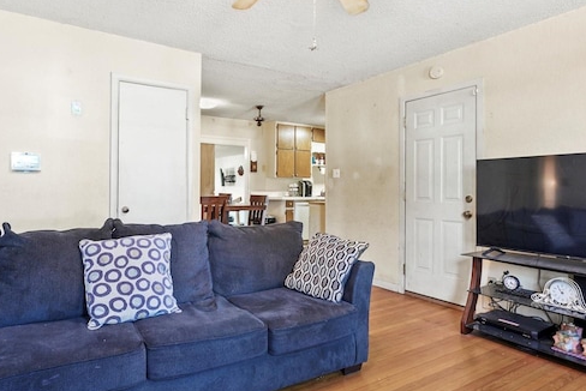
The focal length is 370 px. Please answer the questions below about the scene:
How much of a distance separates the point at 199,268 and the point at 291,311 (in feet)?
2.08

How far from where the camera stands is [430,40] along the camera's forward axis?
3.37 meters

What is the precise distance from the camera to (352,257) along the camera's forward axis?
91.8 inches

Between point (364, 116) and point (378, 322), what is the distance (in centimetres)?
243

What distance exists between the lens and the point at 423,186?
391 centimetres

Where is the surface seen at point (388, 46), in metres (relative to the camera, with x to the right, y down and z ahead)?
(0.88, -1.39, 3.48)

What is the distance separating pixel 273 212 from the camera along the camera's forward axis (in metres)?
6.98

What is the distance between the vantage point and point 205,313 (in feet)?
6.54

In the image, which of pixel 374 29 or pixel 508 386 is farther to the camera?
pixel 374 29

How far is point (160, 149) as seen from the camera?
3499 millimetres

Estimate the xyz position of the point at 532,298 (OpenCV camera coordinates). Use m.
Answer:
(1.66, 0.72, 2.70)

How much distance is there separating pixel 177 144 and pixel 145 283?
196 cm

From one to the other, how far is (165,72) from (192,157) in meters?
0.85

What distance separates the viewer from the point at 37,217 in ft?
9.50

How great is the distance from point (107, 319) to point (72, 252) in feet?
1.47

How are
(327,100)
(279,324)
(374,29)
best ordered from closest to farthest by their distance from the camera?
(279,324)
(374,29)
(327,100)

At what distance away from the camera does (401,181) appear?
412cm

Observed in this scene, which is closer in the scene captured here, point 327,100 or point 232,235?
point 232,235

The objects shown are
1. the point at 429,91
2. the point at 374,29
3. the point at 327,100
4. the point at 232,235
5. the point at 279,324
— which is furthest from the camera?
the point at 327,100

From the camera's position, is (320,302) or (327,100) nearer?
(320,302)

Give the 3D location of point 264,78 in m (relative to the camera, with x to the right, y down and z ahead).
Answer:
(-0.35, -1.41, 4.42)

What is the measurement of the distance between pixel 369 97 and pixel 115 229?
3.33 meters

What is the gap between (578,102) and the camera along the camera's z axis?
9.35ft
